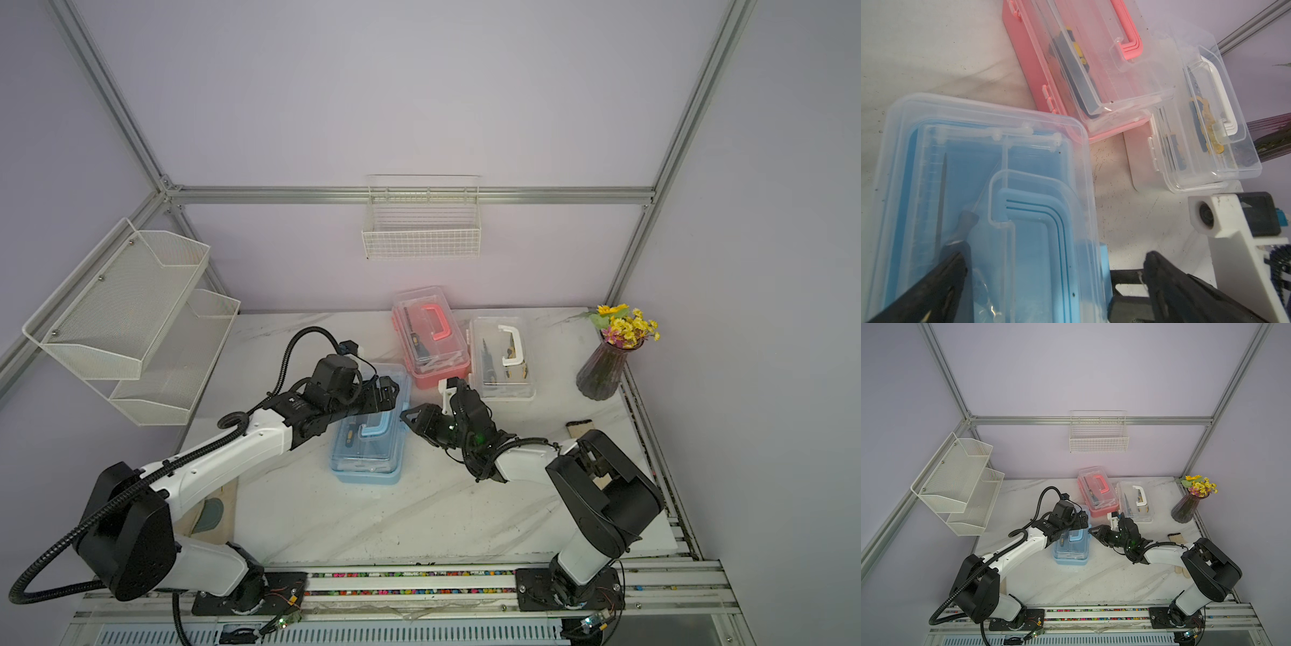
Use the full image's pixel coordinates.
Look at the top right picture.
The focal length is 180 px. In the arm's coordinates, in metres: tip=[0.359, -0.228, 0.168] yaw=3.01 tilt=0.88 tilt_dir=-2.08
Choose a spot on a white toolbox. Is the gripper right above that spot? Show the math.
White toolbox: at (1208, 140)
Going straight down, the gripper lands at: (1008, 241)
Offset right in the picture ~ 0.280 m
Offset up in the picture ~ 0.134 m
Picture right, in the arm's axes = (cos(yaw), sin(yaw)) = (cos(3.01), sin(3.01)) = (-0.991, 0.131)
Picture up, in the arm's axes = (-sin(yaw), cos(yaw)) = (-0.131, -0.991)
Move = offset right * picture right + offset up * picture up = 0.280 * (-0.991, 0.131) + 0.134 * (-0.131, -0.991) = (-0.295, -0.096) m
Goal = tip + move = (0.359, -0.228) + (-0.295, -0.096) = (0.064, -0.324) m
Length of the move = sqrt((-0.295)**2 + (-0.096)**2) = 0.310 m
Lined up (within 0.02 m)? 0.310 >= 0.02, so no
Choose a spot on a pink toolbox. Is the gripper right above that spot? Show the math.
Pink toolbox: at (1023, 56)
Going straight down, the gripper lands at: (1008, 241)
Offset right in the picture ~ -0.004 m
Offset up in the picture ~ 0.244 m
Picture right, in the arm's axes = (cos(yaw), sin(yaw)) = (cos(3.01), sin(3.01)) = (-0.991, 0.131)
Picture up, in the arm's axes = (-sin(yaw), cos(yaw)) = (-0.131, -0.991)
Move = offset right * picture right + offset up * picture up = -0.004 * (-0.991, 0.131) + 0.244 * (-0.131, -0.991) = (-0.028, -0.242) m
Goal = tip + move = (0.359, -0.228) + (-0.028, -0.242) = (0.331, -0.470) m
Length of the move = sqrt((-0.028)**2 + (-0.242)**2) = 0.244 m
Lined up (within 0.02 m)? 0.244 >= 0.02, so no
